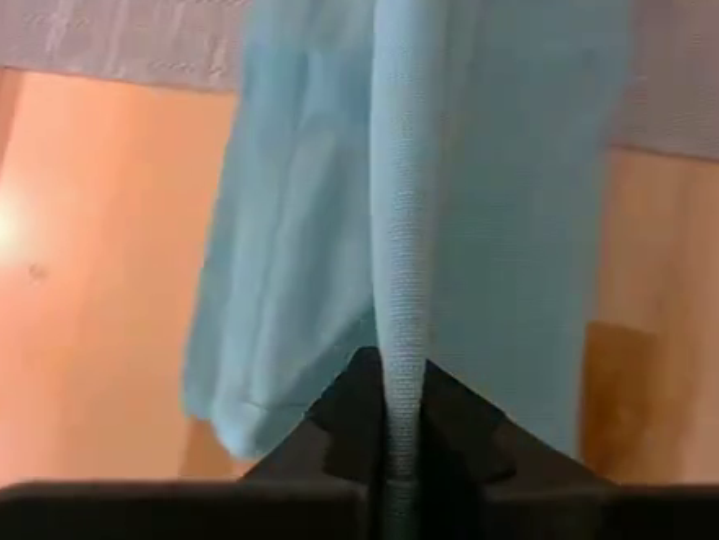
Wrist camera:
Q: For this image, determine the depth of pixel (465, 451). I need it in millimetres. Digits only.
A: 65
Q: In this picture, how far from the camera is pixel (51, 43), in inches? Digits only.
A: 7.4
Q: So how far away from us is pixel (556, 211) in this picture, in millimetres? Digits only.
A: 157
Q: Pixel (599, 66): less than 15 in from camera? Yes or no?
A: yes
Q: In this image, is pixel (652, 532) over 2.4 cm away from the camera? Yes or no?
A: yes
